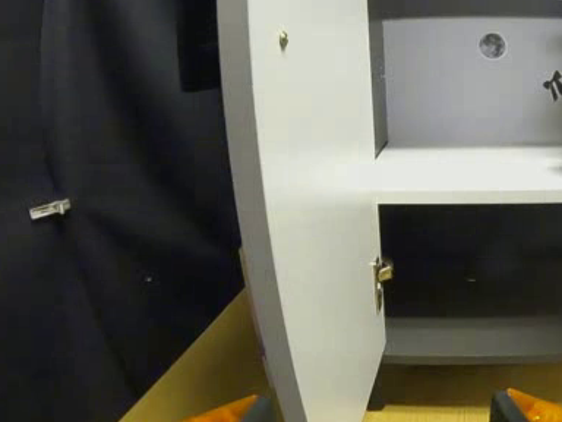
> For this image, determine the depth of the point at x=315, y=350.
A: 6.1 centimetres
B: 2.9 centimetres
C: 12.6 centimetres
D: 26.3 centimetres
D
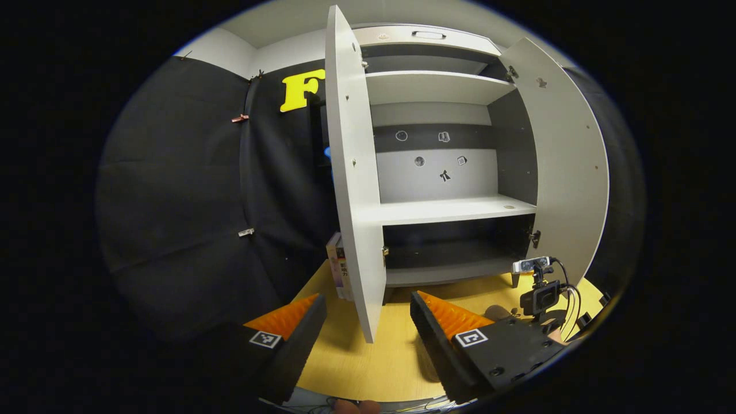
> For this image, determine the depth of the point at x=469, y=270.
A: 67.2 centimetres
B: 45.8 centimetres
B
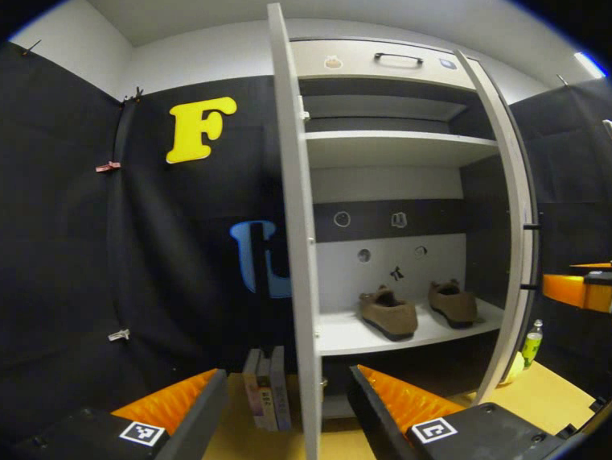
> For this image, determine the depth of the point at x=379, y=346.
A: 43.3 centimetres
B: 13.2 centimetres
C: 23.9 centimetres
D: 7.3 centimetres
A
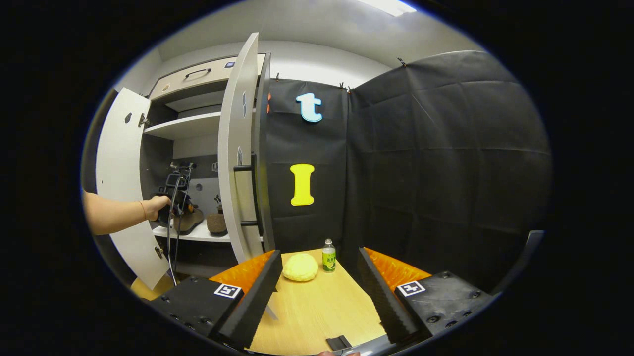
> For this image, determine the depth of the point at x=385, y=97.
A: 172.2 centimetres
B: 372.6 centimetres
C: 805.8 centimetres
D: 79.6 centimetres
D
